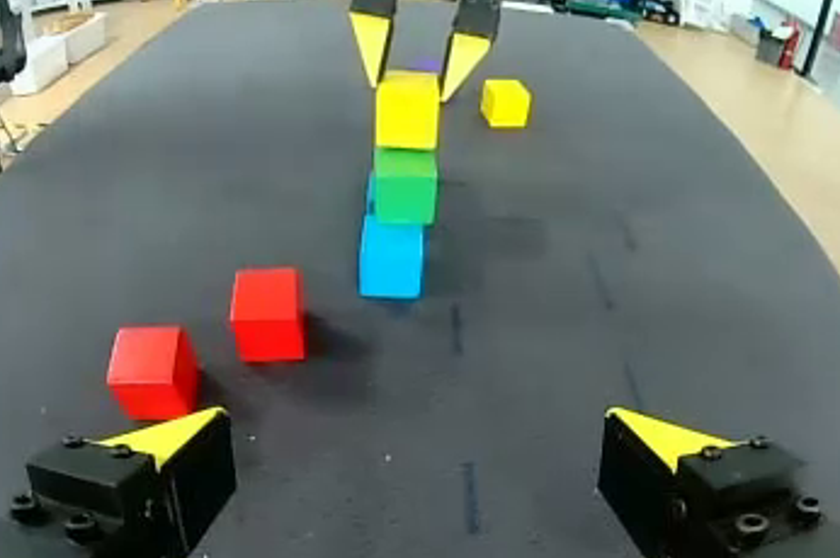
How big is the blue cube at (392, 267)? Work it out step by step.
Physical span ~ 3.6 cm
Edge pixels: (392, 224), (392, 297)
Span in the image = 297 - 224 = 73 px
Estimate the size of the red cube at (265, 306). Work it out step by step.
Physical span ~ 4.0 cm
Edge pixels: (264, 271), (269, 361)
Span in the image = sqrt((269 - 264)**2 + (361 - 271)**2) = 90 px
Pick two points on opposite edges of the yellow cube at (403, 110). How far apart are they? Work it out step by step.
Physical span ~ 2.9 cm
Edge pixels: (377, 110), (438, 110)
Span in the image = 438 - 377 = 61 px
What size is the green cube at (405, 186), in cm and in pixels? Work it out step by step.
Physical span ~ 3.6 cm
Edge pixels: (405, 151), (405, 224)
Span in the image = 224 - 151 = 73 px
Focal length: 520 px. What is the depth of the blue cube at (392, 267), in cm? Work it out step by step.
Distance from the camera = focal length * physical span / span in the image = 520 * 3.6 / 73 = 25.6 cm
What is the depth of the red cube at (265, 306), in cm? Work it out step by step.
Distance from the camera = focal length * physical span / span in the image = 520 * 4.0 / 90 = 23.1 cm
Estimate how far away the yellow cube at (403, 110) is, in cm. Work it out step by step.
Distance from the camera = focal length * physical span / span in the image = 520 * 2.9 / 61 = 24.7 cm
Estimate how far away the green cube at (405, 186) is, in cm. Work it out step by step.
Distance from the camera = focal length * physical span / span in the image = 520 * 3.6 / 73 = 25.6 cm
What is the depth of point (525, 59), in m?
0.548
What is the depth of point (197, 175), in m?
0.333
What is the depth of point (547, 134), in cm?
40.9
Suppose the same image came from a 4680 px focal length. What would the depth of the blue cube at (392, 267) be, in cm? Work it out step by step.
Distance from the camera = focal length * physical span / span in the image = 4680 * 3.6 / 73 = 230.8 cm
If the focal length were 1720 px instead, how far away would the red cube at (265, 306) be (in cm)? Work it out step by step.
Distance from the camera = focal length * physical span / span in the image = 1720 * 4.0 / 90 = 76.4 cm
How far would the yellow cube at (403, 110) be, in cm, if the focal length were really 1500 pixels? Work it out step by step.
Distance from the camera = focal length * physical span / span in the image = 1500 * 2.9 / 61 = 71.3 cm
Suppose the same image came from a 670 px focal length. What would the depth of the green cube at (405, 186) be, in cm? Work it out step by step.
Distance from the camera = focal length * physical span / span in the image = 670 * 3.6 / 73 = 33.0 cm
